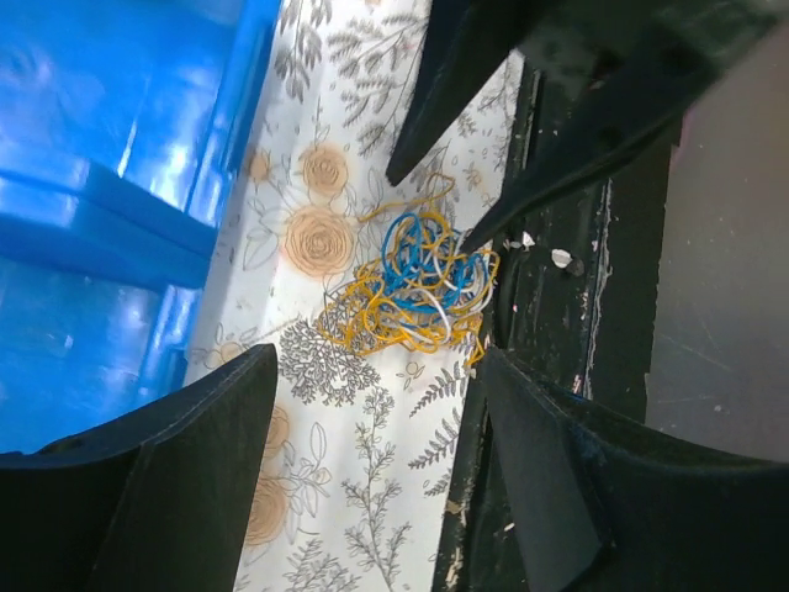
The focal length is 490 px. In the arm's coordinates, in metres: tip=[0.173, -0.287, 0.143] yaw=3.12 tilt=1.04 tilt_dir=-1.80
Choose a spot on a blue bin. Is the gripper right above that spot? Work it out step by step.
Blue bin: at (130, 95)
Spot straight below the gripper: (306, 360)
Offset right in the image ~ -0.096 m
Offset up in the image ~ 0.134 m
Image right, in the arm's axes = (cos(yaw), sin(yaw)) = (cos(3.12), sin(3.12)) = (-1.000, 0.022)
Image up, in the arm's axes = (-sin(yaw), cos(yaw)) = (-0.022, -1.000)
Move = offset right * image right + offset up * image up = -0.096 * (-1.000, 0.022) + 0.134 * (-0.022, -1.000) = (0.093, -0.136) m
Goal = tip + move = (0.173, -0.287) + (0.093, -0.136) = (0.266, -0.423) m
Length of the move = sqrt(0.093**2 + (-0.136)**2) = 0.165 m
Lined up (within 0.02 m)? 0.165 >= 0.02, so no
